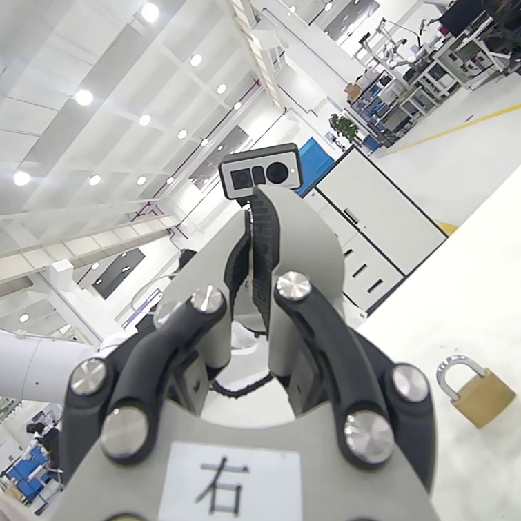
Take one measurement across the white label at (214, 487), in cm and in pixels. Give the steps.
True span ~ 2.4 cm
Opposite edges: (164, 483), (301, 495)
Span in the image = sqrt((301 - 164)**2 + (495 - 483)**2) = 138 px
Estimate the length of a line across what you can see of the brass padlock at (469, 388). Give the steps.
True span ~ 4.2 cm
Opposite edges: (453, 405), (488, 370)
Span in the image = sqrt((488 - 453)**2 + (405 - 370)**2) = 49 px
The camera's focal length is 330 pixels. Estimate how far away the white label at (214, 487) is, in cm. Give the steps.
Depth = focal length * true span / span in the image = 330 * 2.4 / 138 = 5.7 cm
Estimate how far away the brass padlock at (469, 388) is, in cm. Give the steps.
Depth = focal length * true span / span in the image = 330 * 4.2 / 49 = 28.3 cm
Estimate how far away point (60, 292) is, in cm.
559.1
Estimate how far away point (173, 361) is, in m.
0.079
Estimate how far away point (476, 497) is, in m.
0.229
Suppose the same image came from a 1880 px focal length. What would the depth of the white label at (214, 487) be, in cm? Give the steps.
Depth = focal length * true span / span in the image = 1880 * 2.4 / 138 = 32.7 cm
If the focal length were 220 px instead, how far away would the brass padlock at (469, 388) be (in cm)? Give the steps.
Depth = focal length * true span / span in the image = 220 * 4.2 / 49 = 18.9 cm
